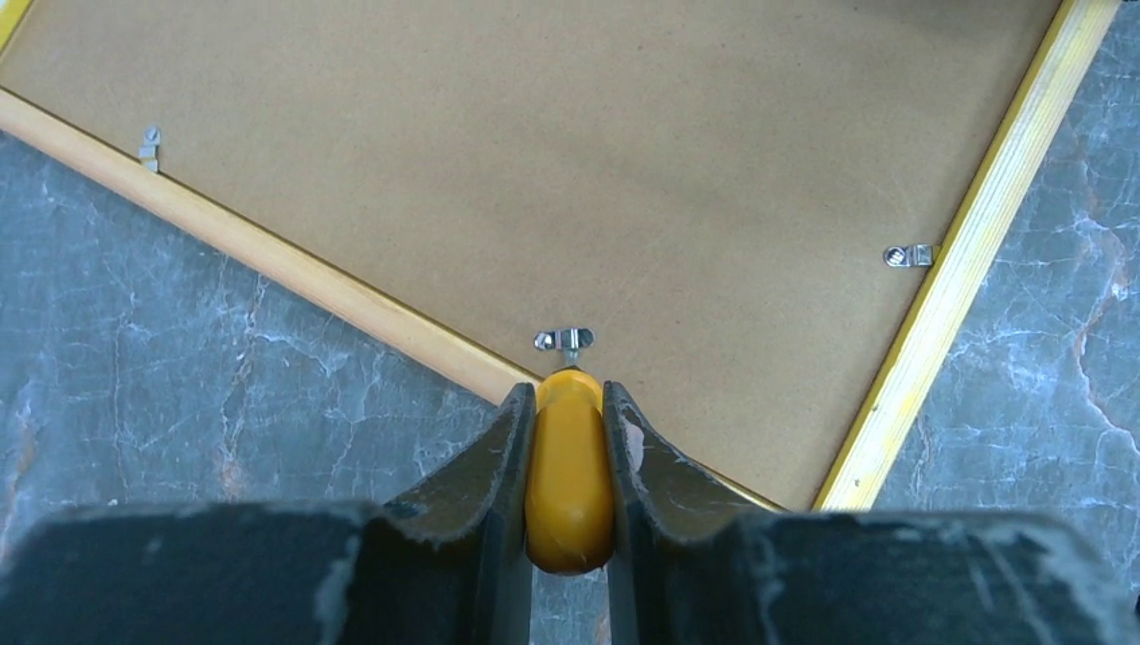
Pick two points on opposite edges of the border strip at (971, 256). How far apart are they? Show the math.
Actual span ≈ 1.7 cm
Edge pixels: (944, 243), (989, 265)
Apparent span = √((989 − 944)² + (265 − 243)²) = 50 px
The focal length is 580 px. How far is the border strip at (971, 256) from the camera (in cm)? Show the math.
Distance = focal length × actual span / apparent span = 580 × 1.7 / 50 = 19.7 cm
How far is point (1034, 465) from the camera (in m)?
0.213
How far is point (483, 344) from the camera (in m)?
0.230
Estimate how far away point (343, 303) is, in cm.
22.8
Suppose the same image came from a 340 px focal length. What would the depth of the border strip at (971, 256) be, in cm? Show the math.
Distance = focal length × actual span / apparent span = 340 × 1.7 / 50 = 11.6 cm
